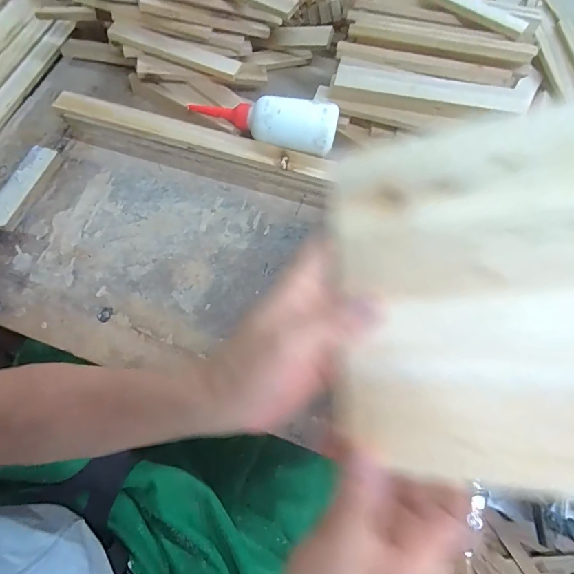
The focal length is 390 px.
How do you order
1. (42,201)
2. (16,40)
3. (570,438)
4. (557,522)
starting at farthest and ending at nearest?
(16,40), (42,201), (557,522), (570,438)

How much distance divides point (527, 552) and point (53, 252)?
106.8cm

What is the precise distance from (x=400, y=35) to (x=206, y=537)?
57.9 cm

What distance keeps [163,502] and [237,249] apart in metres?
0.26

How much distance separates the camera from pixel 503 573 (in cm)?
84.6

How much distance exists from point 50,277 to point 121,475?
0.21m

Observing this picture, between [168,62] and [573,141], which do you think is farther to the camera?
[168,62]

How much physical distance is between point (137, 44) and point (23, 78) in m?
0.18

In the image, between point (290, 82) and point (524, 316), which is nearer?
point (524, 316)

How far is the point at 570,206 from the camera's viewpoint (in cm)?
20.7

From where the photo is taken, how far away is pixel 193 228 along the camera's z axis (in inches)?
16.88

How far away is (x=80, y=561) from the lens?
0.29 meters

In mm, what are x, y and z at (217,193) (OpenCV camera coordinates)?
(-82, -111, 448)

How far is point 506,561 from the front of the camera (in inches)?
33.41

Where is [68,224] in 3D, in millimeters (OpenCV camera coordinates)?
(-244, -71, 424)

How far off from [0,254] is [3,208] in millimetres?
50

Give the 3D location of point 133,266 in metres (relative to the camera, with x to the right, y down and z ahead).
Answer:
(-0.166, -0.023, 0.412)

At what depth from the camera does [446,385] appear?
0.22 m

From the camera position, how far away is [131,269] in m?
0.41

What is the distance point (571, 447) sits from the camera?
19.4 cm

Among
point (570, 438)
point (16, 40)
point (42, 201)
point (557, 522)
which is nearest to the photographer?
point (570, 438)

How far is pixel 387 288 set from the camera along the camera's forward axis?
230 millimetres

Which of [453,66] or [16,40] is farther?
[16,40]
